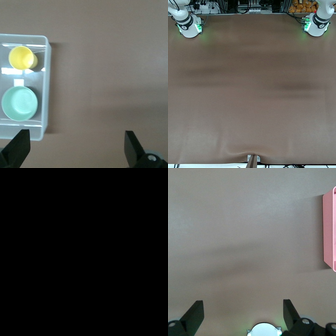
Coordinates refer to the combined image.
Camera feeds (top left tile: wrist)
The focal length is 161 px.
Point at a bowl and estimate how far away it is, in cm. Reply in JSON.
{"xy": [19, 103], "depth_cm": 58.6}
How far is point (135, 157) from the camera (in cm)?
11.5
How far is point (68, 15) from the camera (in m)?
0.590
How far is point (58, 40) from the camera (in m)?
0.590
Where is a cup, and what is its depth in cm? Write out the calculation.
Location: (22, 57)
Opposite edges: (8, 58), (37, 58)
Apparent size = 37 − 8 = 29 px
Physical size ≈ 9.1 cm
Depth = focal length × physical size / apparent size = 161 × 9.1 / 29 = 50.5 cm
